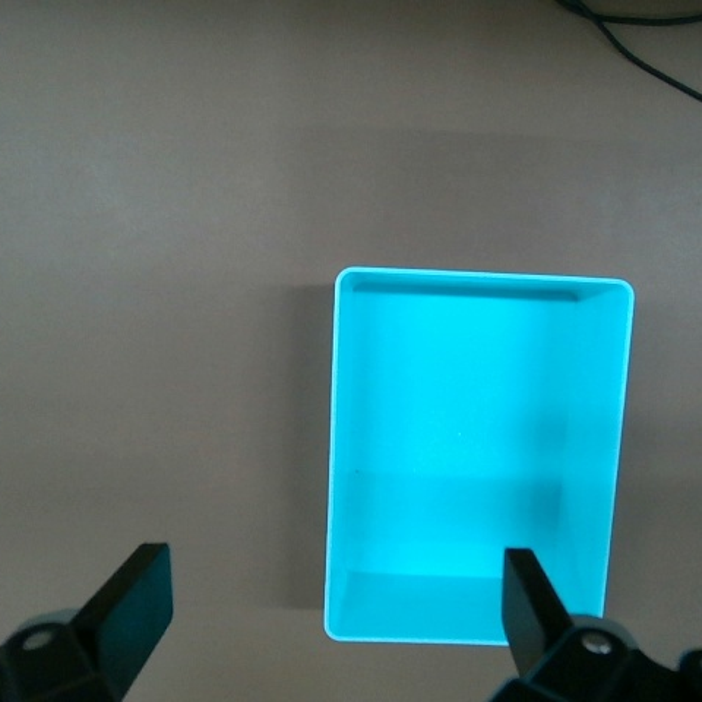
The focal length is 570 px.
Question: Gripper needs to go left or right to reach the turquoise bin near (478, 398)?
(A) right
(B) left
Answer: (A) right

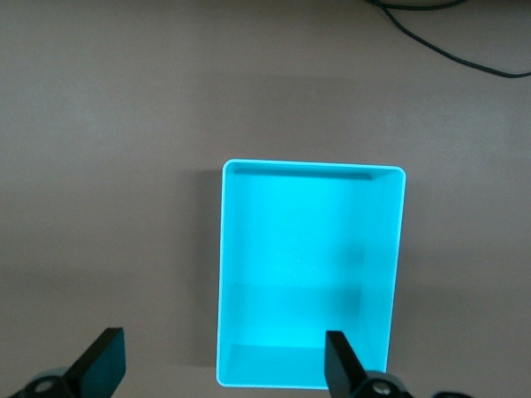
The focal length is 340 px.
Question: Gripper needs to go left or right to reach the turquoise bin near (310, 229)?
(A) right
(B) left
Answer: (A) right

